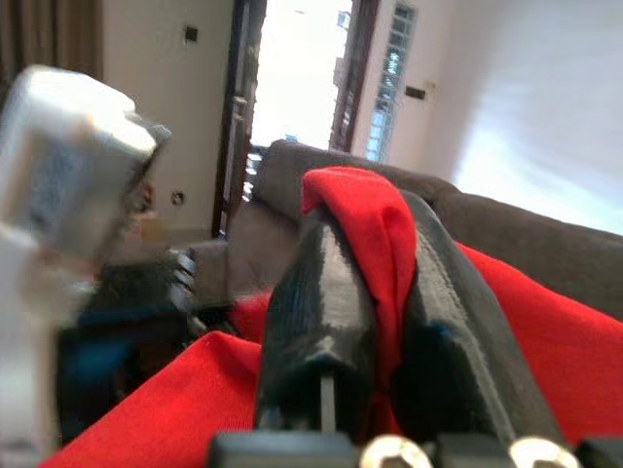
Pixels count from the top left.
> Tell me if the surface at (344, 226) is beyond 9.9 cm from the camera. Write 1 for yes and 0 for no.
0
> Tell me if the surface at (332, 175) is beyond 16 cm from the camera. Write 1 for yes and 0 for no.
0
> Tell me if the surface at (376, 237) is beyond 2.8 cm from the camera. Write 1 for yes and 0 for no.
1
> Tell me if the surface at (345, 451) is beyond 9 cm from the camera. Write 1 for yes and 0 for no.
0
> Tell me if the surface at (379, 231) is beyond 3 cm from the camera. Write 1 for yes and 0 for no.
1
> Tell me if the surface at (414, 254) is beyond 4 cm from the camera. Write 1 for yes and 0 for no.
1
